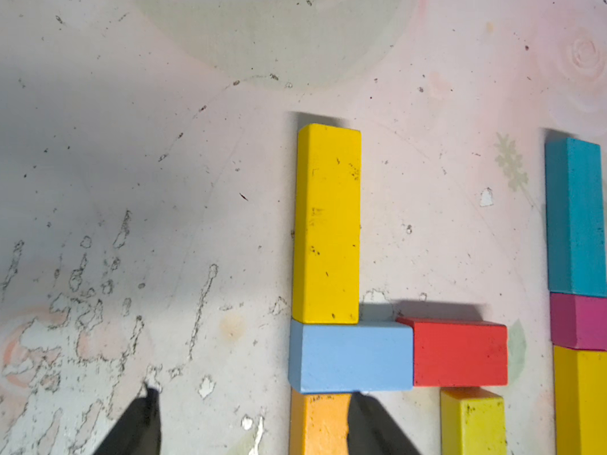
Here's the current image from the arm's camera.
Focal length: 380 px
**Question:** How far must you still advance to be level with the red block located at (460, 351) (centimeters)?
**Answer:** 7.7 cm more.

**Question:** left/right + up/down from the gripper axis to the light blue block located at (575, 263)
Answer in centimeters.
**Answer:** It's 19.1 cm to the right and 5.9 cm down.

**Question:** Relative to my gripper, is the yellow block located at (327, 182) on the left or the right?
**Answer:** Right for the yellow block located at (327, 182).

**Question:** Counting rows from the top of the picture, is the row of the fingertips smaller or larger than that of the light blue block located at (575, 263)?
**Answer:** The row number is larger for the fingertips.

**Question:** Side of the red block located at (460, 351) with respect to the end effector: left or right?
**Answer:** The answer is right.

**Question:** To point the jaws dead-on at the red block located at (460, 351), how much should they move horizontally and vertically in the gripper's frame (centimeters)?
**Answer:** The alignment correction needed for the red block located at (460, 351) in the tool frame is 10.7 cm to the right and 7.8 cm down.

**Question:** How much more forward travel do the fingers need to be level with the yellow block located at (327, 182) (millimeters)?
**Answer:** The yellow block located at (327, 182): 105 mm.

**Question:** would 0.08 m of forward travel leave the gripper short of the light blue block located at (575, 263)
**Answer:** yep

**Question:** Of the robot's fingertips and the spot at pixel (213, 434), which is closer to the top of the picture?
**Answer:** The robot's fingertips are closer to the top edge than the spot at pixel (213, 434).

